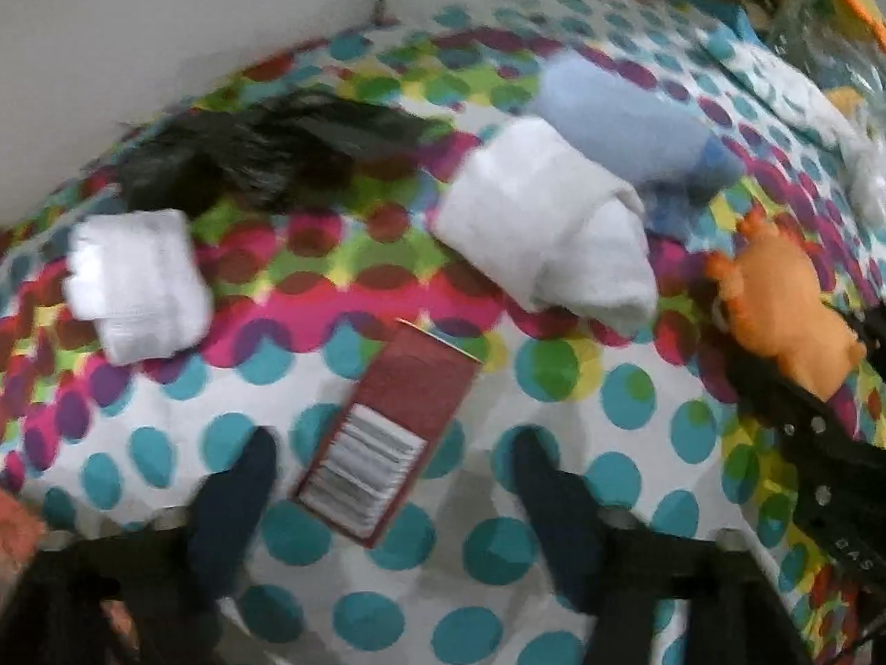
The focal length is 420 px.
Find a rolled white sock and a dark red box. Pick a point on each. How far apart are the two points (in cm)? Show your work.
Rolled white sock: pixel (548, 223), depth ≈ 11.3 cm
Dark red box: pixel (397, 423), depth ≈ 11.2 cm
Difference in the image plane ≈ 7.0 cm
Depth difference = 11.3 - 11.2 = 0.1 cm
Straight-line distance = √(difference in the image plane² + depth difference²) = √(7.0² + 0.1²) = 7.0 cm
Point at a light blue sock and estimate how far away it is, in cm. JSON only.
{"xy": [624, 127], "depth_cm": 13.1}
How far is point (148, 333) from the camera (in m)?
0.129
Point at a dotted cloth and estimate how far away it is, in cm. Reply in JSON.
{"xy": [466, 615], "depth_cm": 11.7}
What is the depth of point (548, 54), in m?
0.200
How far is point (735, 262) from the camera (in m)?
0.121
